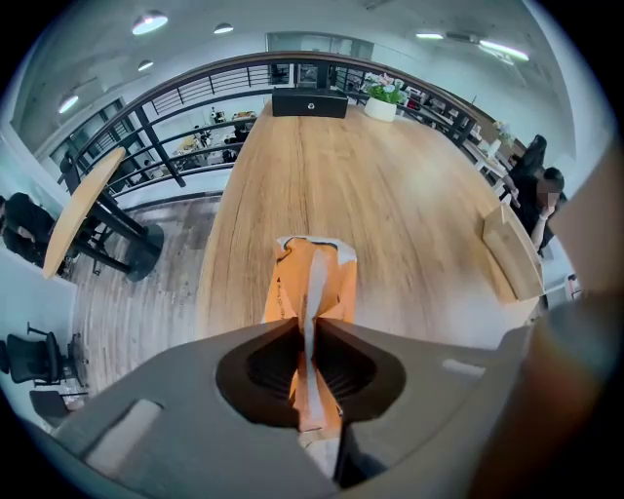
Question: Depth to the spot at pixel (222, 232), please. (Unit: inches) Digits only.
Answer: 7.9

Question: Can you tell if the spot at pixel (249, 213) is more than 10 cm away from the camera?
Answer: Yep

